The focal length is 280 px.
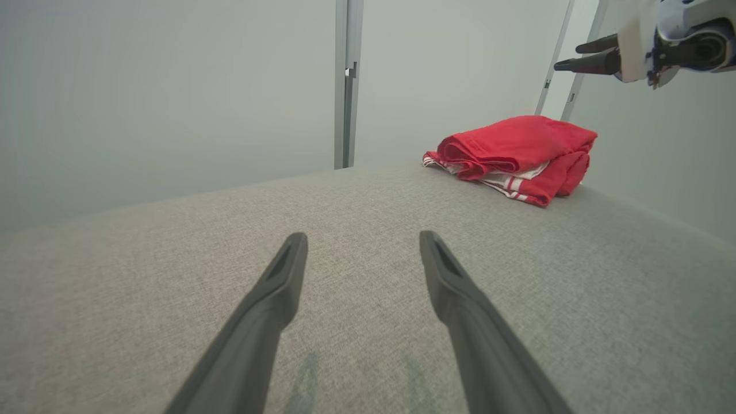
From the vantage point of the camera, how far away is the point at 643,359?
5.97 inches

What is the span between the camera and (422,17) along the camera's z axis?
0.739m

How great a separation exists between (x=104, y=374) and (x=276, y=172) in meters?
0.579

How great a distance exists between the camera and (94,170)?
1.521 ft

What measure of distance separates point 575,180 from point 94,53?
712mm

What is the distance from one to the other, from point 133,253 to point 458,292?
0.226 m

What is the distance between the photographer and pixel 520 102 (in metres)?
1.168

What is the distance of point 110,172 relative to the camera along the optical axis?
47.8 cm

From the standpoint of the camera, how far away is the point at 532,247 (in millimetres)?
236

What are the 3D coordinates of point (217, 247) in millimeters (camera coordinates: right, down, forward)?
(-110, 21, 208)

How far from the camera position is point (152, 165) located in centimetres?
51.3

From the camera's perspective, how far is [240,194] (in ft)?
0.968

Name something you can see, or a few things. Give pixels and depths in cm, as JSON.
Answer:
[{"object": "red garment", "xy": [512, 150], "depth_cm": 35.9}]

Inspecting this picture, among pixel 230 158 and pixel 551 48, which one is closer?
pixel 230 158

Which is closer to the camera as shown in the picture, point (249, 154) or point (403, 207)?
point (403, 207)

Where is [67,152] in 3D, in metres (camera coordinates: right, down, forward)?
(-0.482, -0.108, 0.433)

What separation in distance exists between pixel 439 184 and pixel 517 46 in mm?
999

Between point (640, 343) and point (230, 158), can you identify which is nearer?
point (640, 343)
